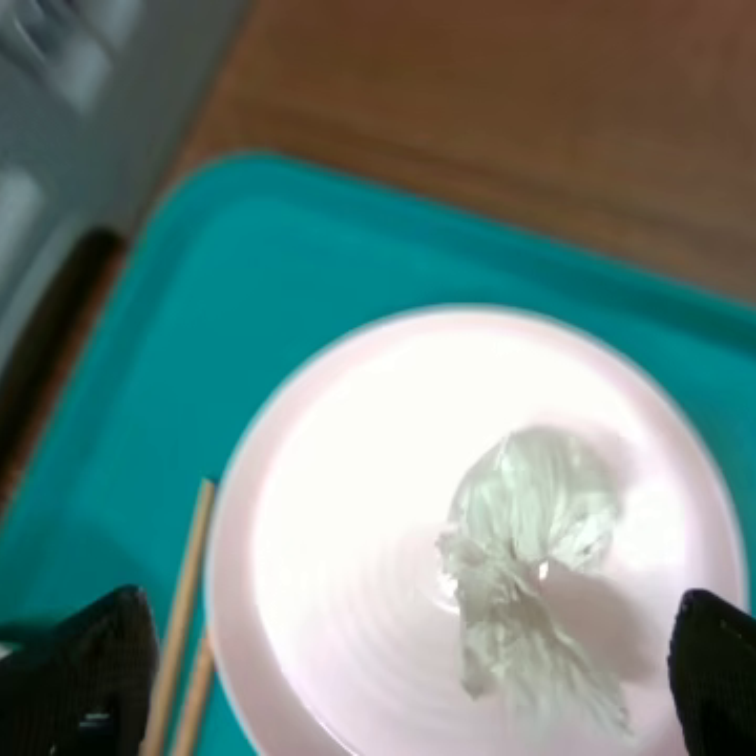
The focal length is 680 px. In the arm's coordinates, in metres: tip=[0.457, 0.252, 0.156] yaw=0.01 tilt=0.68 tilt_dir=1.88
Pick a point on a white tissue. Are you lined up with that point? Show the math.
White tissue: pixel (534, 500)
Spot straight below the gripper: (511, 565)
Error right in the image ≈ 0.008 m
Error up in the image ≈ 0.023 m
Image right, in the arm's axes = (cos(yaw), sin(yaw)) = (cos(0.01), sin(0.01)) = (1.000, 0.010)
Image up, in the arm's axes = (-sin(yaw), cos(yaw)) = (-0.010, 1.000)
Move = error right × image right + error up × image up = 0.008 × (1.000, 0.010) + 0.023 × (-0.010, 1.000) = (0.008, 0.023) m
Target = tip + move = (0.457, 0.252) + (0.008, 0.023) = (0.465, 0.275) m
Distance to move = √(0.008² + 0.023²) = 0.024 m
Lined up (within 0.02 m)? 0.024 ≥ 0.02, so no
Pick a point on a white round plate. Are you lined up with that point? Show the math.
White round plate: pixel (328, 591)
Spot straight below the gripper: (511, 565)
Error right in the image ≈ -0.068 m
Error up in the image ≈ -0.011 m
Image right, in the arm's axes = (cos(yaw), sin(yaw)) = (cos(0.01), sin(0.01)) = (1.000, 0.010)
Image up, in the arm's axes = (-sin(yaw), cos(yaw)) = (-0.010, 1.000)
Move = error right × image right + error up × image up = -0.068 × (1.000, 0.010) + (-0.011) × (-0.010, 1.000) = (-0.068, -0.012) m
Target = tip + move = (0.457, 0.252) + (-0.068, -0.012) = (0.389, 0.240) m
Distance to move = √((-0.068)² + (-0.012)²) = 0.069 m
Lined up (within 0.02 m)? 0.069 ≥ 0.02, so no
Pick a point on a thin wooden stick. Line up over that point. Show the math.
Thin wooden stick: pixel (185, 597)
Spot straight below the gripper: (511, 565)
Error right in the image ≈ -0.132 m
Error up in the image ≈ -0.017 m
Image right, in the arm's axes = (cos(yaw), sin(yaw)) = (cos(0.01), sin(0.01)) = (1.000, 0.010)
Image up, in the arm's axes = (-sin(yaw), cos(yaw)) = (-0.010, 1.000)
Move = error right × image right + error up × image up = -0.132 × (1.000, 0.010) + (-0.017) × (-0.010, 1.000) = (-0.132, -0.018) m
Target = tip + move = (0.457, 0.252) + (-0.132, -0.018) = (0.325, 0.234) m
Distance to move = √((-0.132)² + (-0.018)²) = 0.133 m
Already lined up (within 0.02 m)? 0.133 ≥ 0.02, so no
